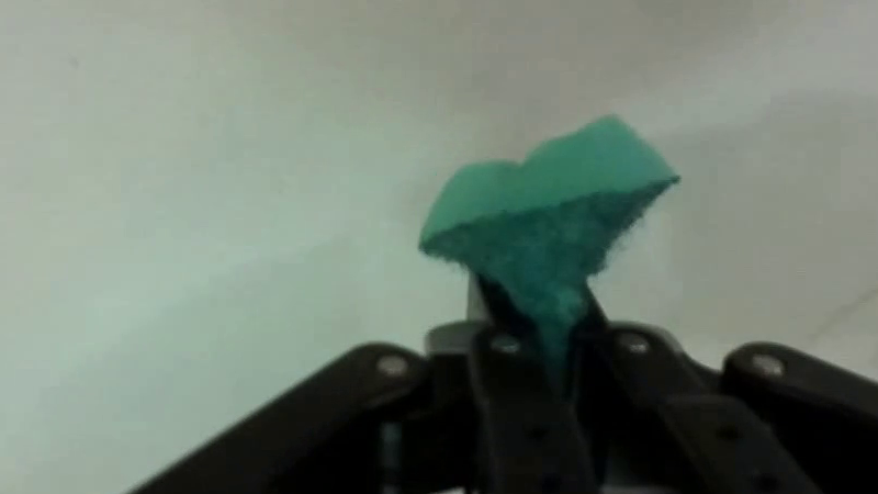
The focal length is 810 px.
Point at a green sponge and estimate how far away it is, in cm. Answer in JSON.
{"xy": [529, 221], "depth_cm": 14.4}
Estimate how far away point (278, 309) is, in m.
0.21
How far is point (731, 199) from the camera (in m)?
0.21
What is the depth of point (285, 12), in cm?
18.4
